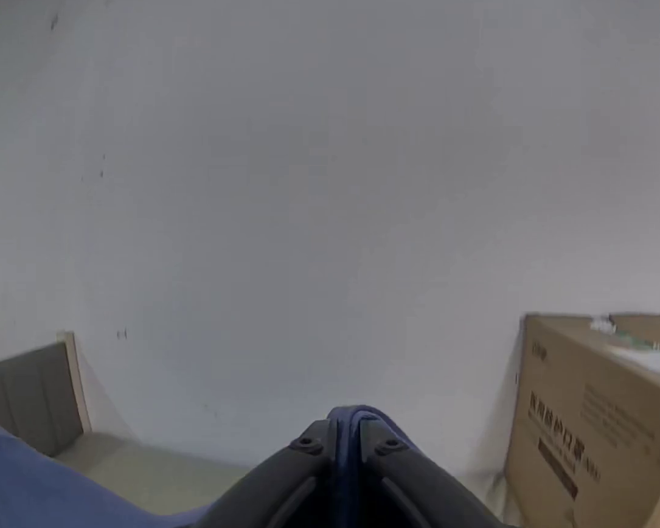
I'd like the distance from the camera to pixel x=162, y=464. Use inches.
It's roughly 35.9 inches from the lens.

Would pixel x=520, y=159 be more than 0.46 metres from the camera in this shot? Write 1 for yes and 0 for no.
1

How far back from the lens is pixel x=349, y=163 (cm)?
That's 91.2 centimetres.

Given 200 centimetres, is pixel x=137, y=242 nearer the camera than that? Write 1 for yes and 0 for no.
1

